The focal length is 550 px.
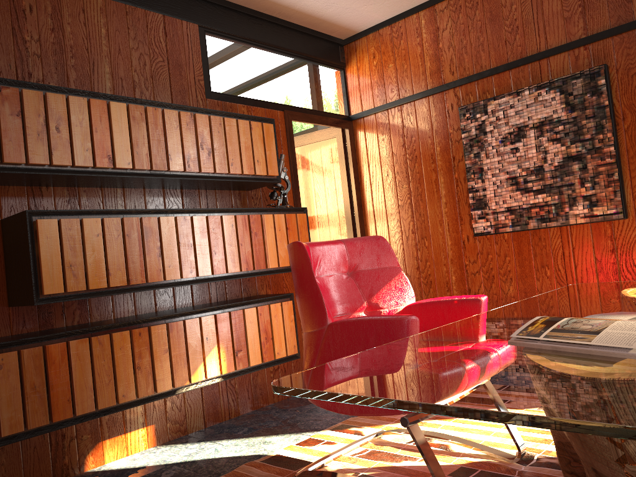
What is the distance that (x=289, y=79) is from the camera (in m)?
3.93

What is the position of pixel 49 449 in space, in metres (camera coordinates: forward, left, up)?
(2.49, 1.21, -0.96)

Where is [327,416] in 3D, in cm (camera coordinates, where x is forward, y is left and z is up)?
(306, -5, -99)

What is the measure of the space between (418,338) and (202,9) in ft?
8.95

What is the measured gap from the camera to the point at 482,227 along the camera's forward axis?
3.58 metres

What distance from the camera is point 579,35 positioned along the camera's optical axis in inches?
126

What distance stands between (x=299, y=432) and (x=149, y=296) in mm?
1062

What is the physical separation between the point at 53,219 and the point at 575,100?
9.24ft

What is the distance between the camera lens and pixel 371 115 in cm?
424

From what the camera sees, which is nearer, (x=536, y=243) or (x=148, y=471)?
(x=148, y=471)

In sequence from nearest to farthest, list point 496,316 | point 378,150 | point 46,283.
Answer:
point 496,316 < point 46,283 < point 378,150

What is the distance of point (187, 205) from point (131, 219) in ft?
2.05

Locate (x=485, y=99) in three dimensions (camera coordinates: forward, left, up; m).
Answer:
(3.55, -1.08, 0.89)

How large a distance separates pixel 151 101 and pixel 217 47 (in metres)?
0.94

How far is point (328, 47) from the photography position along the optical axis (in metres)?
4.25

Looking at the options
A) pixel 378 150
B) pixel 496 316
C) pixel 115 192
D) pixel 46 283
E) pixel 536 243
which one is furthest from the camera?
pixel 378 150

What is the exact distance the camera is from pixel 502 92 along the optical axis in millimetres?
3525

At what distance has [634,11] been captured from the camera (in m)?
3.00

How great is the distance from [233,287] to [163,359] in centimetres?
83

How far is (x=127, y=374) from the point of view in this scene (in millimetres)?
2463

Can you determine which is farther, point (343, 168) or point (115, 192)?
point (343, 168)

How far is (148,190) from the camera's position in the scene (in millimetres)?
2994

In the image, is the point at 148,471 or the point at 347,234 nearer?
the point at 148,471
